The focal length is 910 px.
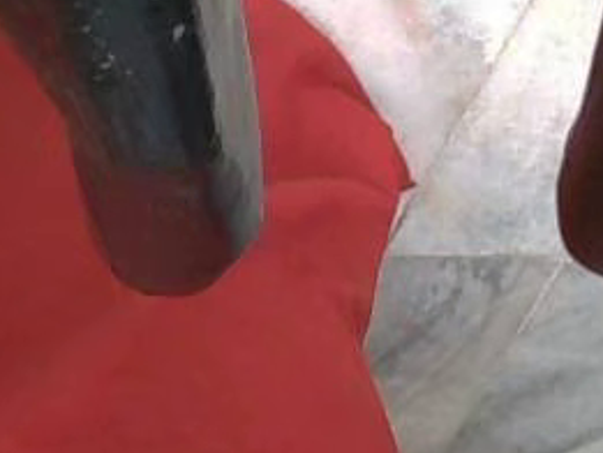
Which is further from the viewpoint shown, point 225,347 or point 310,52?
point 310,52

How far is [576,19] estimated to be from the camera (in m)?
0.640

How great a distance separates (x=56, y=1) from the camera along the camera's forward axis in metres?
0.059

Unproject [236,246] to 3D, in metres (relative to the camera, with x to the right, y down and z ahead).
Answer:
(-0.007, 0.002, 0.095)

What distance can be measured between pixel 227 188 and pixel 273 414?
0.240 m

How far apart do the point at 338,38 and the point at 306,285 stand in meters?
0.266

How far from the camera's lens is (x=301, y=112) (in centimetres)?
54.0

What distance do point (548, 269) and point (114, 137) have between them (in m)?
0.689

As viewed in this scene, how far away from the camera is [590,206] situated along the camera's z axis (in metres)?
0.094

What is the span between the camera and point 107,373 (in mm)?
283

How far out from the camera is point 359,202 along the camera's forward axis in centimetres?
52.5

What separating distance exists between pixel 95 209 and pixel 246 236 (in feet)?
0.054

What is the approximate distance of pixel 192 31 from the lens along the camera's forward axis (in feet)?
0.208

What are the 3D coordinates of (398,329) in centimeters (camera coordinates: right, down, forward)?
(7.9, 8.4, 73.5)

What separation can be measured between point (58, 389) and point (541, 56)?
1.576 ft

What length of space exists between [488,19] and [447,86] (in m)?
0.054

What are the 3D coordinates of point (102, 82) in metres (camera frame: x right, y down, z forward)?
(-0.014, -0.010, 0.065)

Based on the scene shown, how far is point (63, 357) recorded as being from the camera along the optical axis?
0.279 meters

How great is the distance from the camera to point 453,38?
63.7 cm
